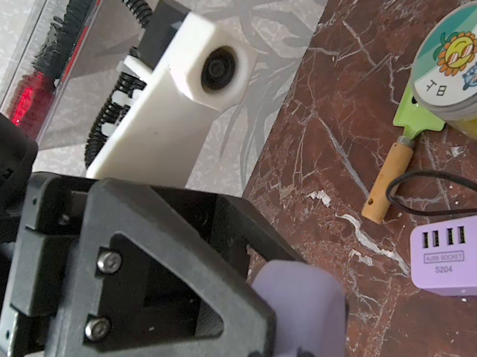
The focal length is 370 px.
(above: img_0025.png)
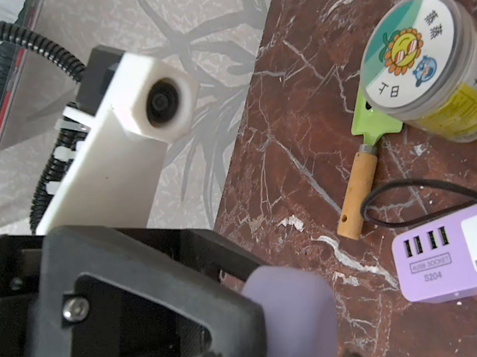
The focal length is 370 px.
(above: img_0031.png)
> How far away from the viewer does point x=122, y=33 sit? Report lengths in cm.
60.6 centimetres
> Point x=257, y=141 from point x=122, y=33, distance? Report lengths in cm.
27.1 centimetres
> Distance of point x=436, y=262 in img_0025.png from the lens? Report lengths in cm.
28.3 centimetres
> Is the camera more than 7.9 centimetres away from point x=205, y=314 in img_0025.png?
yes
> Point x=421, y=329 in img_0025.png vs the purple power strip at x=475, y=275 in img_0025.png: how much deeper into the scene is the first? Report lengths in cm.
5.7 centimetres
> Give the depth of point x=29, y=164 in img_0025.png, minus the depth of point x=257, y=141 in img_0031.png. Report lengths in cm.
-37.8 centimetres
